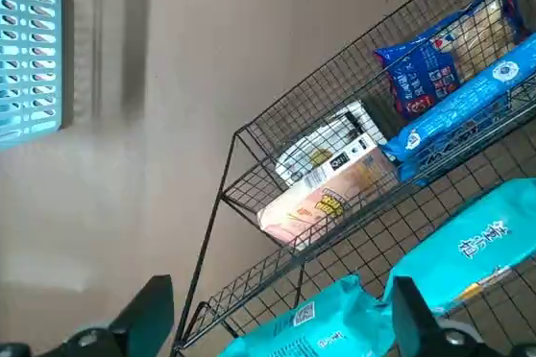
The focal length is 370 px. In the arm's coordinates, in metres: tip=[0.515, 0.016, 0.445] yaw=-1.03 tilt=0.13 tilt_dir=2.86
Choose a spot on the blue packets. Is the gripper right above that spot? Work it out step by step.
Blue packets: pixel (498, 84)
Going straight down, the gripper lands at: (325, 133)
Error right in the picture ≈ 0.173 m
Error up in the picture ≈ 0.072 m
Picture right, in the arm's axes = (cos(yaw), sin(yaw)) = (cos(-1.03), sin(-1.03)) = (0.515, -0.857)
Picture up, in the arm's axes = (-sin(yaw), cos(yaw)) = (0.857, 0.515)
Move = error right × picture right + error up × picture up = 0.173 × (0.515, -0.857) + 0.072 × (0.857, 0.515) = (0.151, -0.111) m
Goal = tip + move = (0.515, 0.016) + (0.151, -0.111) = (0.666, -0.095) m
Distance to move = √(0.151² + (-0.111)²) = 0.187 m
Lined up (within 0.02 m)? 0.187 ≥ 0.02, so no
